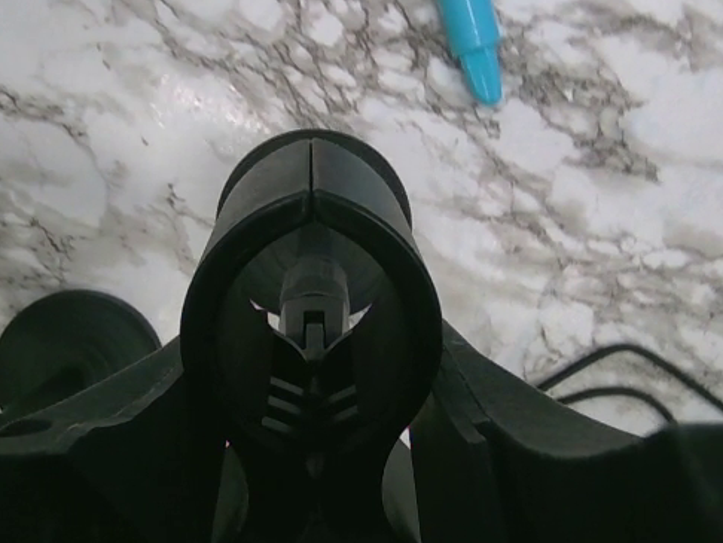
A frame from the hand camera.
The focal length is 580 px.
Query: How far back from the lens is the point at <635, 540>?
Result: 0.041 meters
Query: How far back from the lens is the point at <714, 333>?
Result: 0.431 meters
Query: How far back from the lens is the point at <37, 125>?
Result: 0.367 meters
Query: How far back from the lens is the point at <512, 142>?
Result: 0.398 meters
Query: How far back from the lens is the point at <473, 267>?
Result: 0.407 meters
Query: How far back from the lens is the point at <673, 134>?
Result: 0.409 meters
